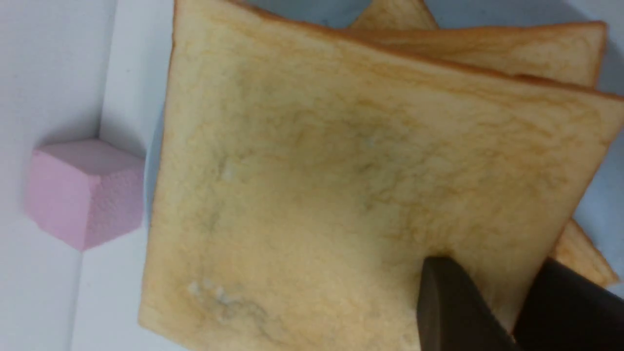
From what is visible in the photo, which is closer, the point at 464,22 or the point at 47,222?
the point at 464,22

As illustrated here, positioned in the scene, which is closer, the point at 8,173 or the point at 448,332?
the point at 448,332

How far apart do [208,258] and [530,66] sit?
4.28 inches

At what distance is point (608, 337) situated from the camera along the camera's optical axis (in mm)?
85

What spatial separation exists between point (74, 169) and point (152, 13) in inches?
2.96

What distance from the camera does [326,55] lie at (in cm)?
11.4

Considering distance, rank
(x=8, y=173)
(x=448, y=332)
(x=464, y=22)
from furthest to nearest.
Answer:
(x=8, y=173) > (x=464, y=22) > (x=448, y=332)

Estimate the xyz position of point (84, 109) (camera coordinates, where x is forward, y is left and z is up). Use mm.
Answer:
(200, 104, 32)

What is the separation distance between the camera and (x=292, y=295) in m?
0.13

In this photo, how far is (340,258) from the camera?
12.8cm

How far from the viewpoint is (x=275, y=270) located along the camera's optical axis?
0.437ft

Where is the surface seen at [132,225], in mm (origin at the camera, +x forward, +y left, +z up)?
(206, 85, -21)

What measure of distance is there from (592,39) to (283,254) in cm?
10.6

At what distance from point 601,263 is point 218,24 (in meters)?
0.13

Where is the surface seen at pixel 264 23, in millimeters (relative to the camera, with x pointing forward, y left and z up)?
(114, 13, 41)

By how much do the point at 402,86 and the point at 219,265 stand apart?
7.6 cm

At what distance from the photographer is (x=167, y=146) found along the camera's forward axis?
129 mm

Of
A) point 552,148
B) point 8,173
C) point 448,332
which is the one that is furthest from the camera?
point 8,173

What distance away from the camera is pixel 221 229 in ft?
0.44

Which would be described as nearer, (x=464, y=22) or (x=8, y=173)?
(x=464, y=22)

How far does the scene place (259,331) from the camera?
13.8 cm

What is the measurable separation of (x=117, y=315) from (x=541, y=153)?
0.22 meters

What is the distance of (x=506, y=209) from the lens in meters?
0.11
